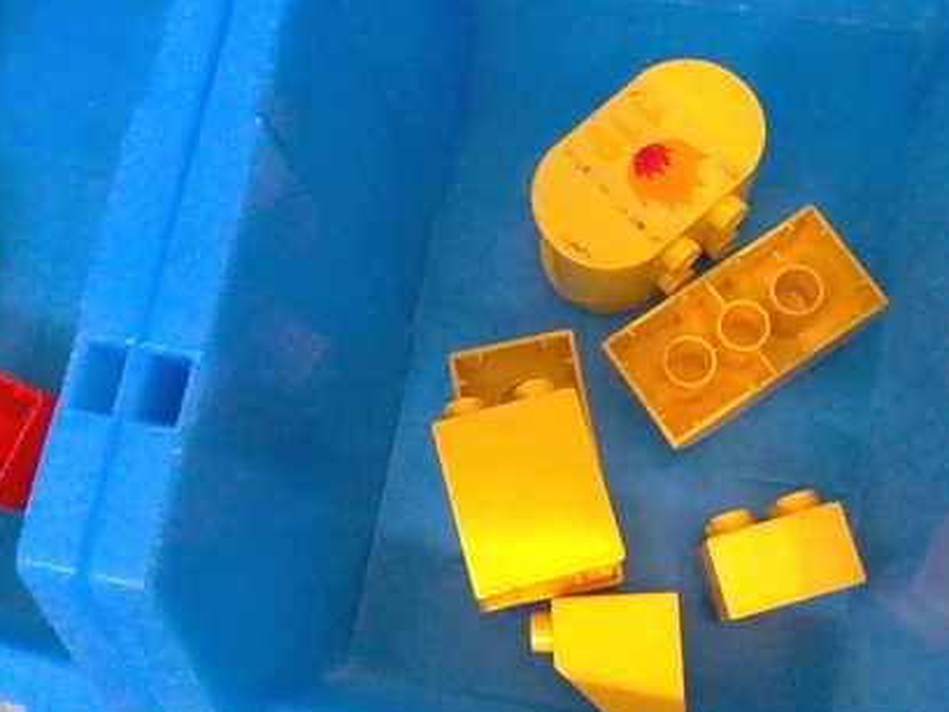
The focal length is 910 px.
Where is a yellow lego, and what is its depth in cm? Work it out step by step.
Pixel: (640, 191)
Endpoints: (548, 275), (757, 101)
Size in pixels = √((757 - 548)² + (275 - 101)²) = 272 px
Physical size ≈ 6.6 cm
Depth = focal length · physical size / size in pixels = 910 · 6.6 / 272 = 22.1 cm
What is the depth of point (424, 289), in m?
0.252
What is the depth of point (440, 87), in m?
0.233
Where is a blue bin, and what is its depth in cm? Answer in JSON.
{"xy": [238, 150], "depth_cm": 14.5}
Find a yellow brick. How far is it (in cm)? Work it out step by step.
Pixel: (780, 561)
Endpoints: (706, 573), (849, 532)
Size in pixels = √((849 - 706)² + (573 - 532)²) = 149 px
Physical size ≈ 3.3 cm
Depth = focal length · physical size / size in pixels = 910 · 3.3 / 149 = 20.2 cm
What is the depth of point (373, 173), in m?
0.198
